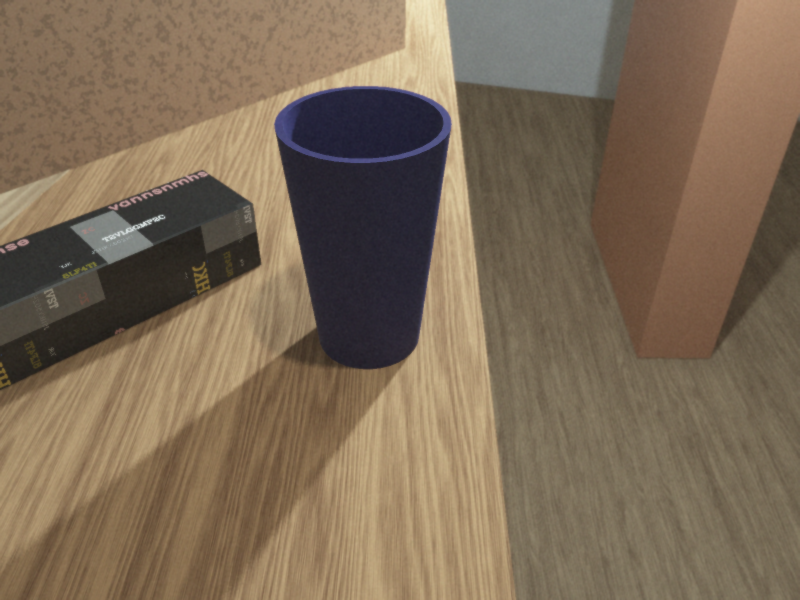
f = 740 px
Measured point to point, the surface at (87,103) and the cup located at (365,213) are eleven inches apart.
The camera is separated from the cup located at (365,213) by ten inches.
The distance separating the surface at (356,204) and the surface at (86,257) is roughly five inches.
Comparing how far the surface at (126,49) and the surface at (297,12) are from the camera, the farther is the surface at (297,12).
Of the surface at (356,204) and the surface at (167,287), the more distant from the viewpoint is the surface at (167,287).
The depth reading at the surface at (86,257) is twelve inches.
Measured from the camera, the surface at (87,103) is eighteen inches away.
